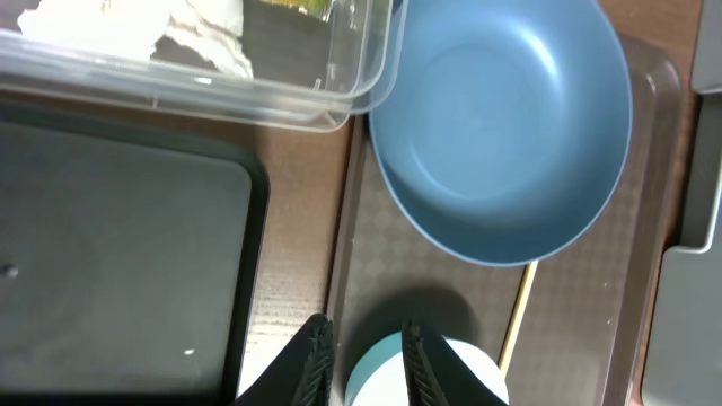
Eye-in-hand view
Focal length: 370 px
Does reaching the brown tray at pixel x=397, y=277 mean moving the hand left or right? Answer: right
